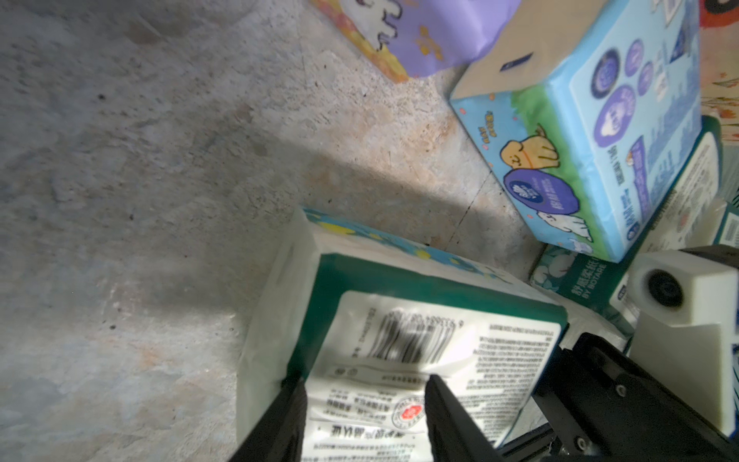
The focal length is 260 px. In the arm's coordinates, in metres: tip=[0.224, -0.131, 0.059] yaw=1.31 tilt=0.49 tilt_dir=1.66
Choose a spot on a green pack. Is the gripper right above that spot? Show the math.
Green pack: pixel (399, 320)
Where the gripper would land: (364, 382)
Error right in the image ≈ 0.012 m
Error up in the image ≈ 0.023 m
Image right, in the arm's axes = (cos(yaw), sin(yaw)) = (cos(1.31), sin(1.31)) = (0.258, 0.966)
Image up, in the arm's axes = (-sin(yaw), cos(yaw)) = (-0.966, 0.258)
Move = error right × image right + error up × image up = 0.012 × (0.258, 0.966) + 0.023 × (-0.966, 0.258) = (-0.019, 0.018) m
Target = tip + move = (0.224, -0.131) + (-0.019, 0.018) = (0.205, -0.113) m
Distance to move = √((-0.019)² + 0.018²) = 0.026 m
Lined up (within 0.02 m)? 0.026 ≥ 0.02, so no
